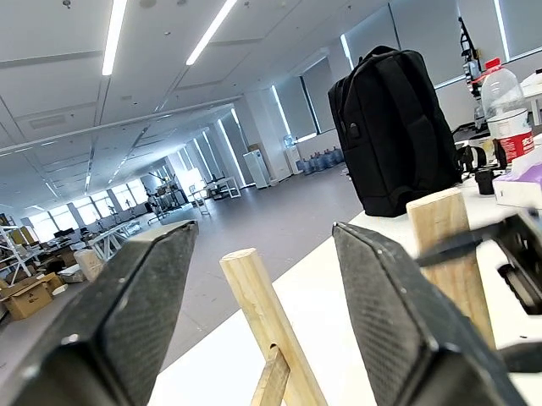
In this image, the depth of point x=425, y=74 is roughly 68.1 cm.
The photo places point x=406, y=116 at a depth of 64.5 cm.
Point x=167, y=275 appears at a camera distance of 7.5 cm.
The vector from point x=406, y=116 to point x=167, y=275 has a length of 73.2 cm.
The depth at point x=349, y=95 is 67.4 cm.
From the lens, point x=515, y=106 is about 61.5 cm away.
Along the optical axis, point x=445, y=128 is offset behind point x=171, y=393 by 25.8 cm.
